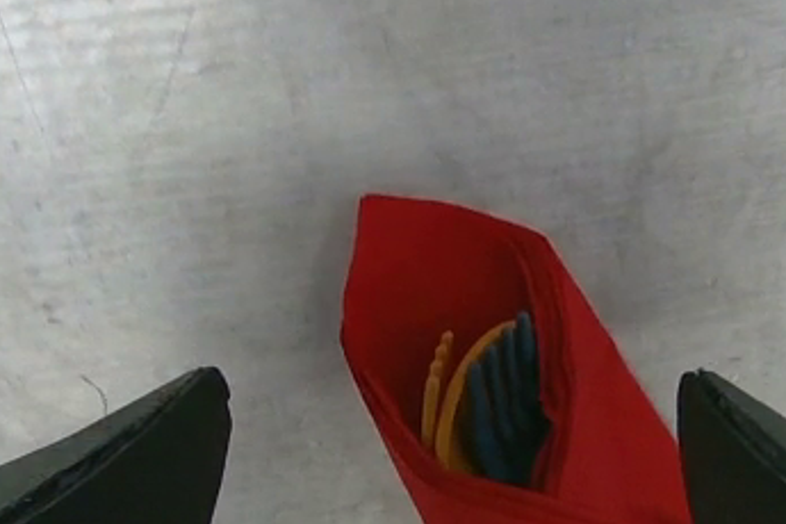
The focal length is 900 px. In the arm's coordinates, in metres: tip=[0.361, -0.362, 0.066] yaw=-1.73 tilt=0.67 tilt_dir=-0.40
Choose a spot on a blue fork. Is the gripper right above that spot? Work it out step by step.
Blue fork: pixel (506, 420)
Spot straight below the gripper: (430, 326)
Offset right in the image ~ 0.014 m
Offset up in the image ~ -0.019 m
Image right, in the arm's axes = (cos(yaw), sin(yaw)) = (cos(-1.73), sin(-1.73)) = (-0.159, -0.987)
Image up, in the arm's axes = (-sin(yaw), cos(yaw)) = (0.987, -0.159)
Move = offset right * image right + offset up * image up = 0.014 * (-0.159, -0.987) + (-0.019) * (0.987, -0.159) = (-0.021, -0.011) m
Target = tip + move = (0.361, -0.362) + (-0.021, -0.011) = (0.340, -0.373) m
Length of the move = sqrt((-0.021)**2 + (-0.011)**2) = 0.024 m
Lined up (within 0.02 m)? 0.024 >= 0.02, so no
